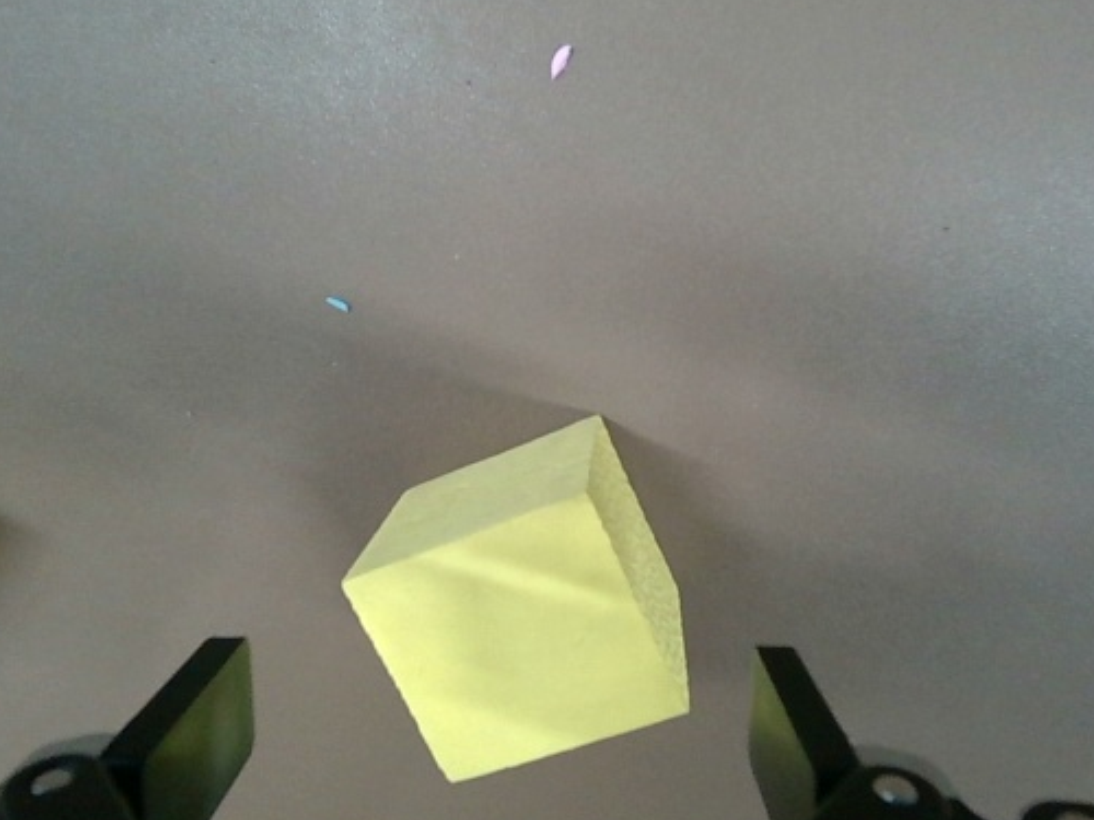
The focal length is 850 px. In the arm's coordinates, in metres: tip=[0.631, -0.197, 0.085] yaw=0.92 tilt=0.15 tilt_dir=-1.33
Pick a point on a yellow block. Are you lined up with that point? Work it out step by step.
Yellow block: pixel (513, 589)
Spot straight below the gripper: (524, 609)
Offset right in the image ~ -0.002 m
Offset up in the image ~ 0.005 m
Image right, in the arm's axes = (cos(yaw), sin(yaw)) = (cos(0.92), sin(0.92)) = (0.606, 0.796)
Image up, in the arm's axes = (-sin(yaw), cos(yaw)) = (-0.796, 0.606)
Move = offset right * image right + offset up * image up = -0.002 * (0.606, 0.796) + 0.005 * (-0.796, 0.606) = (-0.005, 0.001) m
Goal = tip + move = (0.631, -0.197) + (-0.005, 0.001) = (0.626, -0.196) m
Length of the move = sqrt((-0.005)**2 + 0.001**2) = 0.005 m
Lined up (within 0.02 m)? 0.005 < 0.02, so yes
